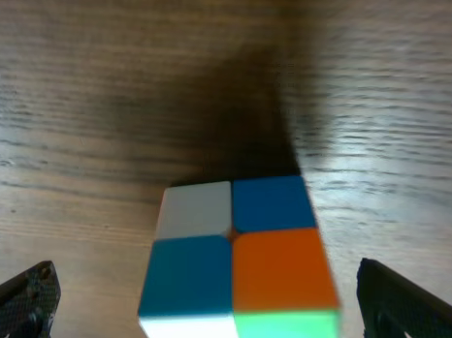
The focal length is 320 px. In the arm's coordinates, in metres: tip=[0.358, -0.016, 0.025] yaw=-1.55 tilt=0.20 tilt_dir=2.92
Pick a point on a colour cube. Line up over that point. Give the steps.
Colour cube: pixel (240, 285)
Going straight down, the gripper lands at: (204, 203)
Error right in the picture ≈ 0.010 m
Error up in the picture ≈ 0.012 m (measured in the arm's xy plane; from this camera angle, the point appears below the landing spot)
Picture right, in the arm's axes = (cos(yaw), sin(yaw)) = (cos(-1.55), sin(-1.55)) = (0.021, -1.000)
Picture up, in the arm's axes = (-sin(yaw), cos(yaw)) = (1.000, 0.021)
Move = error right × picture right + error up × picture up = 0.010 × (0.021, -1.000) + 0.012 × (1.000, 0.021) = (0.012, -0.010) m
Target = tip + move = (0.358, -0.016) + (0.012, -0.010) = (0.370, -0.026) m
Length of the move = √(0.012² + (-0.010)²) = 0.016 m
Lined up before moving (within 0.02 m)? 0.016 < 0.02, so yes
